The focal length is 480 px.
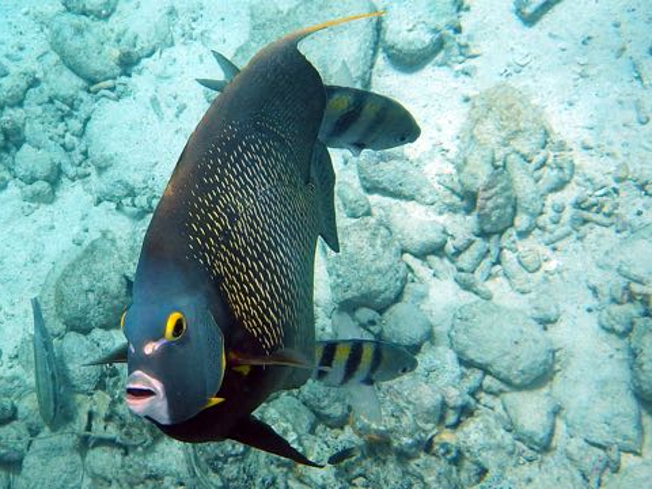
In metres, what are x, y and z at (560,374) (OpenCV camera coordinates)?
(2.53, 1.41, 5.48)

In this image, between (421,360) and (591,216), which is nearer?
(421,360)

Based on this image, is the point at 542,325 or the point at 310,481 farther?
the point at 542,325

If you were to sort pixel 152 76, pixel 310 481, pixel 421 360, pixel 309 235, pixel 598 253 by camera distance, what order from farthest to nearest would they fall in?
pixel 152 76 → pixel 598 253 → pixel 421 360 → pixel 310 481 → pixel 309 235

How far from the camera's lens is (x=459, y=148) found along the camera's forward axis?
19.4 ft

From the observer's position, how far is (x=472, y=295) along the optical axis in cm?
565

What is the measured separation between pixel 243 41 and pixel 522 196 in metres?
4.46

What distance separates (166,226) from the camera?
903 millimetres

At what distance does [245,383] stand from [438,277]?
16.0 feet

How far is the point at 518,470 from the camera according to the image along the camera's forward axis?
5.10m

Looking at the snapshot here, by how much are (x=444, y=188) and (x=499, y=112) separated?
3.60 ft

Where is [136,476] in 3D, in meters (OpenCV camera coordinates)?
(-1.59, 1.95, 3.92)

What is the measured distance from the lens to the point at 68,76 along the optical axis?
22.8 feet

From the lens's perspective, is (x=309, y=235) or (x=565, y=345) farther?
(x=565, y=345)

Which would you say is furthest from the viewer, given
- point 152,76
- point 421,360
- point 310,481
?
point 152,76

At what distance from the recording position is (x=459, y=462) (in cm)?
465

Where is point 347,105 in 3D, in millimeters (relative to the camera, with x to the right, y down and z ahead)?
(118, -819, 2858)

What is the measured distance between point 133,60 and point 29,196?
2.55m

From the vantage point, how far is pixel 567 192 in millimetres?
6093

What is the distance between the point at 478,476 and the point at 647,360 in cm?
208

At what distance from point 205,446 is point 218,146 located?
10.9 ft

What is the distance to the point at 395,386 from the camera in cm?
441

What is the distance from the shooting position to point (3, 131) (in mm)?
6467
